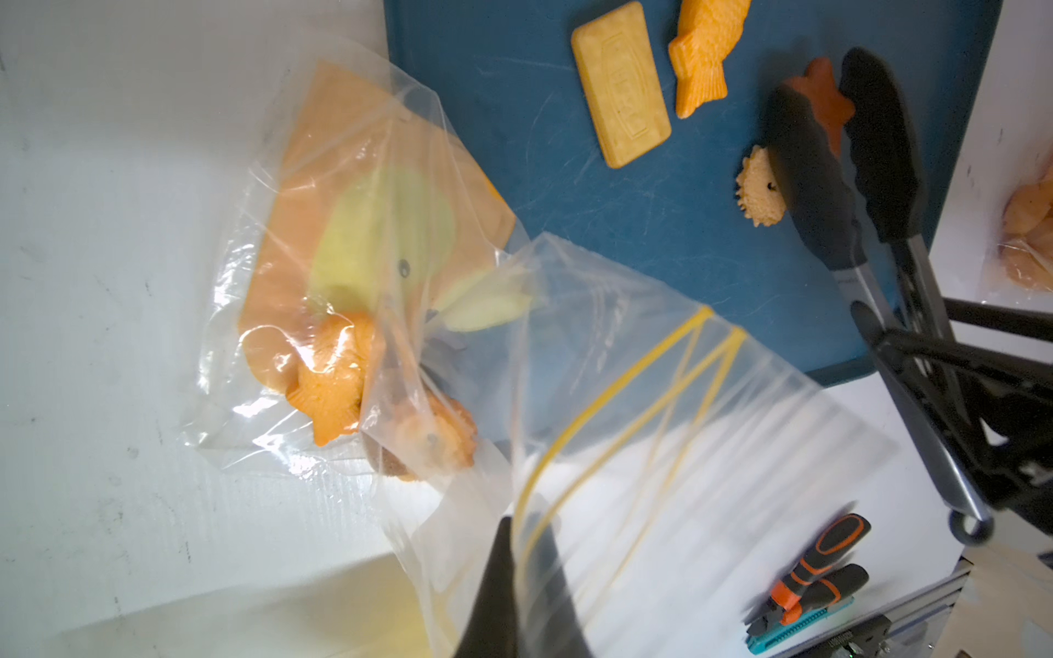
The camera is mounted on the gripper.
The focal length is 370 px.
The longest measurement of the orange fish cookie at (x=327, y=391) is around 0.05 meters.
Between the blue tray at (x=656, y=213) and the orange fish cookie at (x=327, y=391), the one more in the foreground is the orange fish cookie.
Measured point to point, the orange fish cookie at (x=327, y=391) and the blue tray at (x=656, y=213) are 0.18 meters apart.
